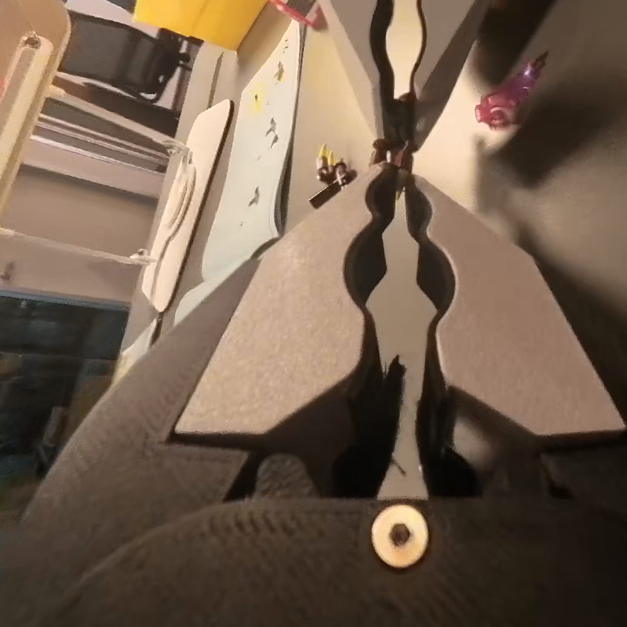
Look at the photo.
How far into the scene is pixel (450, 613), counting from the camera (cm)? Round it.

About 5 cm from the camera.

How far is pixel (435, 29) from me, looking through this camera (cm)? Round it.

13 cm, roughly.

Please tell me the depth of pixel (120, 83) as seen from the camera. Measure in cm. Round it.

About 314 cm from the camera.

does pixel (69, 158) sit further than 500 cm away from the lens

nope

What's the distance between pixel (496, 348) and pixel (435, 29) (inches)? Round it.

4 in or so.

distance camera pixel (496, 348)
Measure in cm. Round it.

It's about 7 cm away.

